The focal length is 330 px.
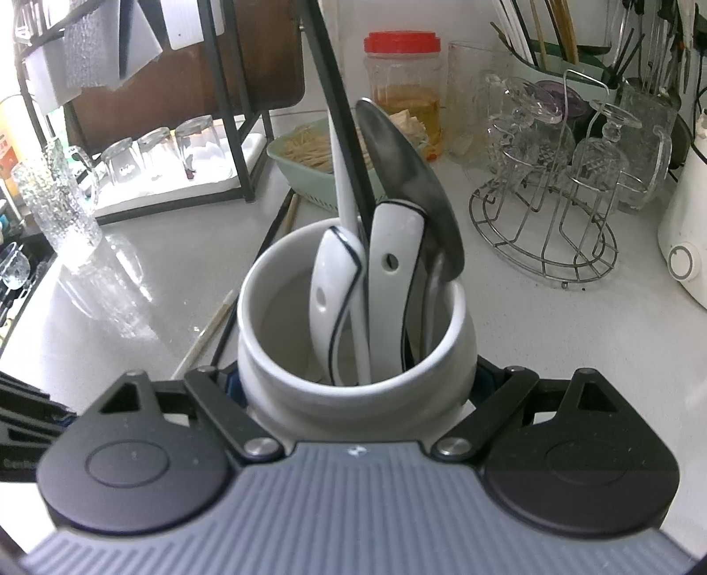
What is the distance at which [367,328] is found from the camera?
0.099 m

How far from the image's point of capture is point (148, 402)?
0.065m

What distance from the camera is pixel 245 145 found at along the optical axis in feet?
1.480

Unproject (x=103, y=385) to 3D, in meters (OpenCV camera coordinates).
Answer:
(-0.213, 0.093, 0.201)

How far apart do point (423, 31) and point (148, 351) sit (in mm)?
489

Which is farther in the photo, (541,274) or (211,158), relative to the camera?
(211,158)

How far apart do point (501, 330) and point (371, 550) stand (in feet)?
0.714

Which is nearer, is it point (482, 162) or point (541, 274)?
point (541, 274)

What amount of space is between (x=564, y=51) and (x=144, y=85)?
0.563m

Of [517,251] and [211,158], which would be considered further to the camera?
[211,158]

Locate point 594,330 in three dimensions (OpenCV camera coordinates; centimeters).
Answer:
(19.4, 4.6, 21.5)

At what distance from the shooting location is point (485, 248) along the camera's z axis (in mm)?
285

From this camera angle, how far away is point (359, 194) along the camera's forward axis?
9.0cm

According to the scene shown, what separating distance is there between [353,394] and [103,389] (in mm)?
251

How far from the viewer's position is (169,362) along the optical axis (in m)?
0.220

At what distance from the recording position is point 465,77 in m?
0.333

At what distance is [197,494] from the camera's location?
41mm

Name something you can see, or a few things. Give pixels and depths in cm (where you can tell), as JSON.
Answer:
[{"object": "mug", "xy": [354, 398], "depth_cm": 7.9}, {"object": "metal spoon", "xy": [411, 177]}, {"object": "glass rack", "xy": [548, 230]}]
